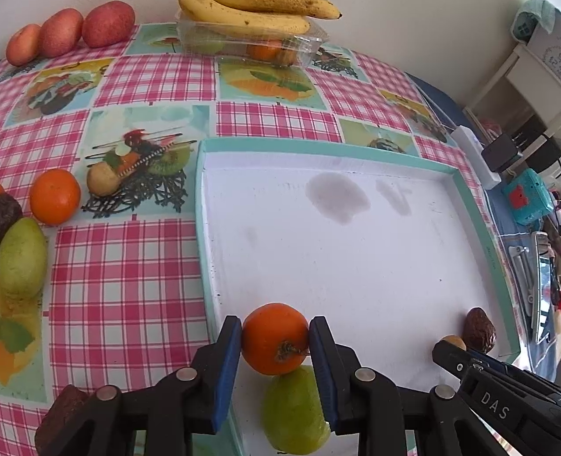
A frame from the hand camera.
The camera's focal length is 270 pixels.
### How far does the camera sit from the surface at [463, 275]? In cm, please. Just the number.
23.3

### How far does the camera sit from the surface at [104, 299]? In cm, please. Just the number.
13.4

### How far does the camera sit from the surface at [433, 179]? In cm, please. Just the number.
28.3

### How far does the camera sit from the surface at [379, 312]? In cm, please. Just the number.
18.2

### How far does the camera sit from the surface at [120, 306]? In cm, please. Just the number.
13.6

